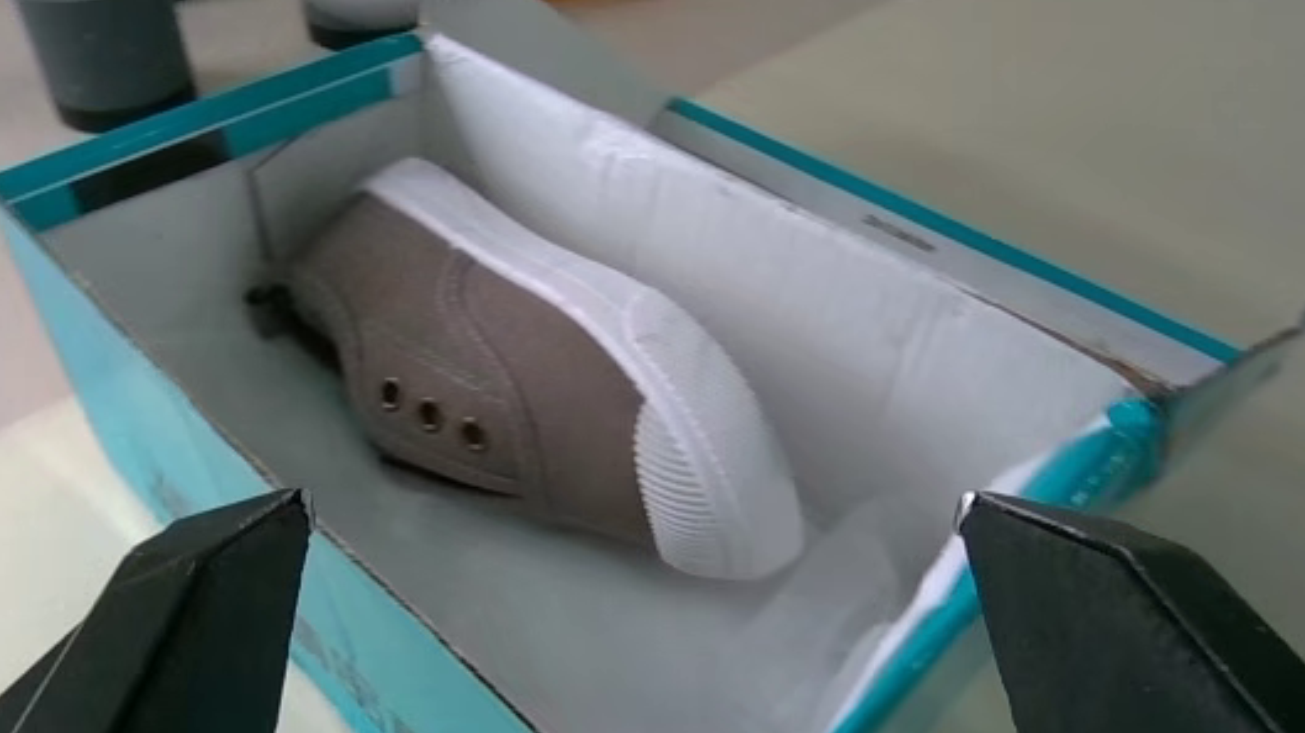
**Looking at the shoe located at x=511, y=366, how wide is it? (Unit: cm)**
5.2 centimeters.

